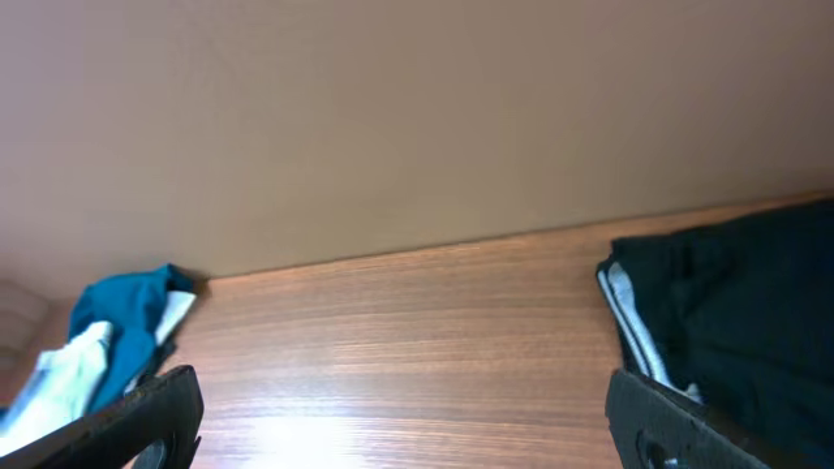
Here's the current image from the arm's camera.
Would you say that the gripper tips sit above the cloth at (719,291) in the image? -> no
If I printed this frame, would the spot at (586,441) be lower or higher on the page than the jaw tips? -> lower
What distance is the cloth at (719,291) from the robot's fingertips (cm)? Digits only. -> 42
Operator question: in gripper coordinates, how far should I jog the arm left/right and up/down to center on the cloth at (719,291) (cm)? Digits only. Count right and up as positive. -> [29, -14]
